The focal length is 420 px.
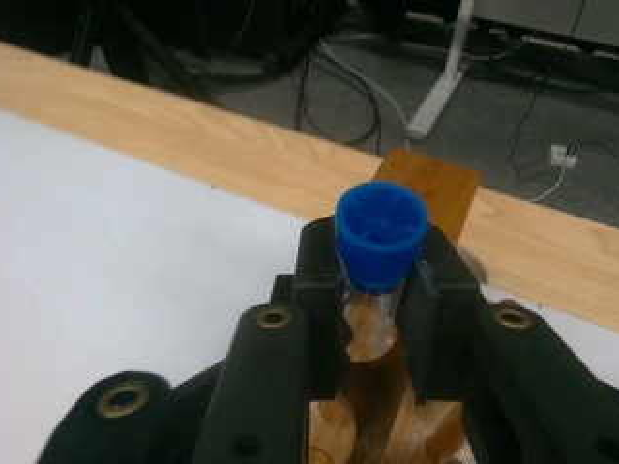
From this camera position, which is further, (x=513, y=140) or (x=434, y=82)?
(x=434, y=82)

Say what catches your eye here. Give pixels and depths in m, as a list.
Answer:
- blue cap [382,232]: 0.075 m
- wooden rack [378,406]: 0.085 m

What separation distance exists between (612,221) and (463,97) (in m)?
0.639

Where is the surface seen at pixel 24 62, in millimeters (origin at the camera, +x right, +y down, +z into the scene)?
(-276, -164, 416)

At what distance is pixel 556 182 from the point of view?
117.9 cm

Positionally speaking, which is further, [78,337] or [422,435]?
[78,337]

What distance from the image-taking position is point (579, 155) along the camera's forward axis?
1251mm

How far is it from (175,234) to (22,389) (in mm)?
101

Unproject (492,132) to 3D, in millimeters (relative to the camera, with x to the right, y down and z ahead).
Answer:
(590, -321, 1327)

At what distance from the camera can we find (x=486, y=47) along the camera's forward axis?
165.3 cm

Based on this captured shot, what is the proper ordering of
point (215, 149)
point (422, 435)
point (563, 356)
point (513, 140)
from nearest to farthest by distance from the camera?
point (563, 356) → point (422, 435) → point (215, 149) → point (513, 140)

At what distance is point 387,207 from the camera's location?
2.92 inches

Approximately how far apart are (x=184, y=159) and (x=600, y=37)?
1.414m

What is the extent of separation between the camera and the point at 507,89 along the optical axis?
4.873 ft

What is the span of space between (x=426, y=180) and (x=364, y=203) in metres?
0.082

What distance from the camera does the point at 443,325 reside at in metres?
0.072

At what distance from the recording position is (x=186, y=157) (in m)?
0.322

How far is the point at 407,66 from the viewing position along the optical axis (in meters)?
1.596
